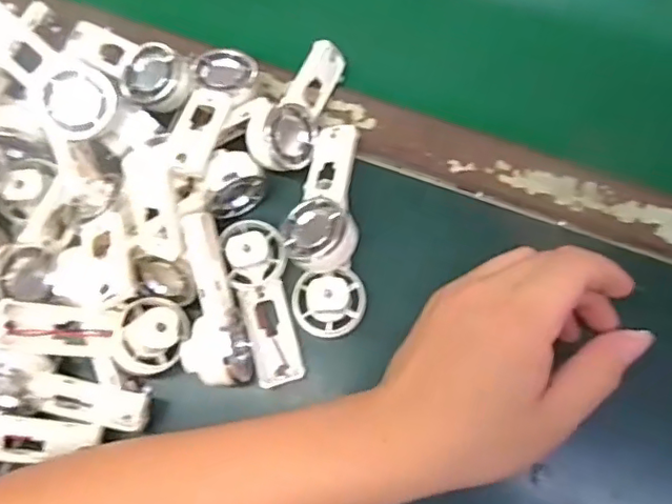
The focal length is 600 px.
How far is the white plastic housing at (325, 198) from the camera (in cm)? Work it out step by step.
Endpoints: (326, 127), (323, 273)
Actual size ≈ 8.4 cm
Size in the image = √((326 - 323)² + (273 - 127)²) = 146 px
Distance from the camera = focal length × actual size / size in the image = 600 × 8.4 / 146 = 34.5 cm
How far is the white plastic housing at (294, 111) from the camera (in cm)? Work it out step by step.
Endpoints: (324, 40), (271, 171)
Actual size ≈ 8.7 cm
Size in the image = √((324 - 271)² + (171 - 40)²) = 141 px
Distance from the camera = focal length × actual size / size in the image = 600 × 8.7 / 141 = 37.0 cm
